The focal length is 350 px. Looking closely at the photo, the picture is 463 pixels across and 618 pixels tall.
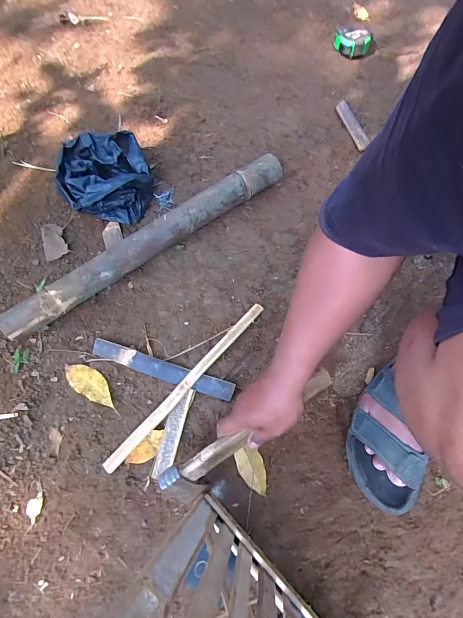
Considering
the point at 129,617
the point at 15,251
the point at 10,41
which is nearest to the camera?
the point at 129,617

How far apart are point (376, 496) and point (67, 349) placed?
1.759 feet

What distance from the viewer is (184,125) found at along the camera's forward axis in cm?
76.1

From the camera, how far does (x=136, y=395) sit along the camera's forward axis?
0.571m

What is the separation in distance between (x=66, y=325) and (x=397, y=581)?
64.1 centimetres

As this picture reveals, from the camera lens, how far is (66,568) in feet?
1.615

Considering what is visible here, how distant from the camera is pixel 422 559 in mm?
494

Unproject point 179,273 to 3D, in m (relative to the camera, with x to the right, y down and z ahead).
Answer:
(-0.097, -0.066, 0.640)

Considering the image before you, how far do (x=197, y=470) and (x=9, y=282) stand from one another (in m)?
0.475

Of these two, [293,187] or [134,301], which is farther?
[293,187]

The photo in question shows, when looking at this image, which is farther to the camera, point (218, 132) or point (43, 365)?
point (218, 132)

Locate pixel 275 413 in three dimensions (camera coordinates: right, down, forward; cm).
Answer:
(5.4, 12.8, 42.3)

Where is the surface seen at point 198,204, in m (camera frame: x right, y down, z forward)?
(-0.059, -0.187, 0.621)

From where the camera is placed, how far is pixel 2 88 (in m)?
0.807

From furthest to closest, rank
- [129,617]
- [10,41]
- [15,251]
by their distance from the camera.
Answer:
[10,41] → [15,251] → [129,617]

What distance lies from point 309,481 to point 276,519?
7.5cm

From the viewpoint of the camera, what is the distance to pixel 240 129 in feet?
2.505

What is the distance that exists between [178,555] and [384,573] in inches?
13.56

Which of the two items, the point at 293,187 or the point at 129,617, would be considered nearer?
the point at 129,617

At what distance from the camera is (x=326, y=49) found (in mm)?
865

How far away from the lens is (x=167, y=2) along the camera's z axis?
92.9 cm

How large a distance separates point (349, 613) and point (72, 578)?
0.388 m

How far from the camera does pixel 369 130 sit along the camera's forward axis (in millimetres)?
762
